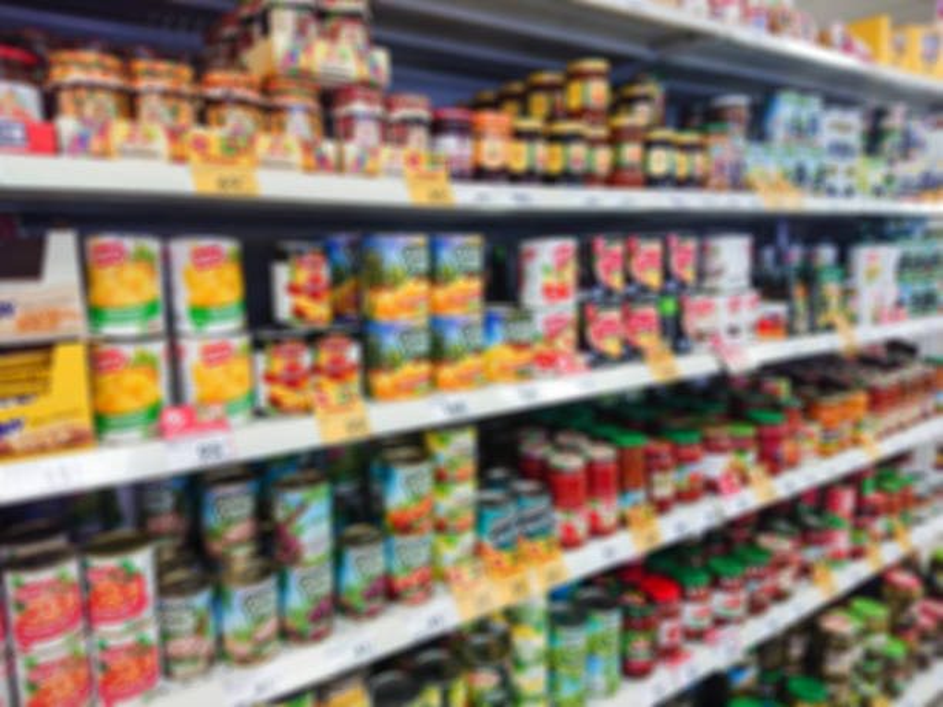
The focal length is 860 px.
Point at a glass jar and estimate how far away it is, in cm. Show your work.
Location: (455, 140)
Opposite edges: (447, 108), (463, 179)
Size in pixels = √((463 - 447)² + (179 - 108)²) = 73 px
Physical size ≈ 10.0 cm
Distance from the camera = focal length · physical size / size in pixels = 860 · 10.0 / 73 = 117.8 cm
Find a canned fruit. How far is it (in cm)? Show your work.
Location: (128, 388)
Opposite edges: (122, 441), (134, 342)
Size in pixels = √((134 - 122)² + (441 - 342)²) = 100 px
Physical size ≈ 10.9 cm
Distance from the camera = focal length · physical size / size in pixels = 860 · 10.9 / 100 = 93.7 cm
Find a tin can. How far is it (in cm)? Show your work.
Location: (187, 624)
Opposite edges: (184, 570), (188, 678)
Size in pixels = √((188 - 184)² + (678 - 570)²) = 108 px
Physical size ≈ 12.6 cm
Distance from the camera = focal length · physical size / size in pixels = 860 · 12.6 / 108 = 100.3 cm
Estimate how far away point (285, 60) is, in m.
1.034
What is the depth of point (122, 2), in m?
1.174
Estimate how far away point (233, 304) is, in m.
1.009
